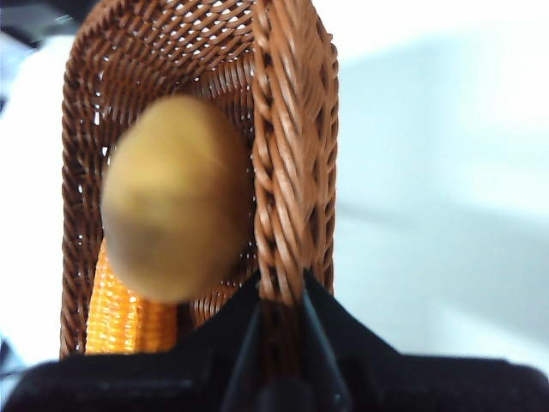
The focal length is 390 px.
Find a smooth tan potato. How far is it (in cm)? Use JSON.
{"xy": [176, 202], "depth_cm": 16.5}
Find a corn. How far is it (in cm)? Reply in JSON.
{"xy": [126, 324], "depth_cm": 19.2}
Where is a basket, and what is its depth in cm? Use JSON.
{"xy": [258, 57], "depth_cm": 11.3}
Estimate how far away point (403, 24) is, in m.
0.313
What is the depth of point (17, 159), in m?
0.602
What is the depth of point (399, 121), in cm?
29.4
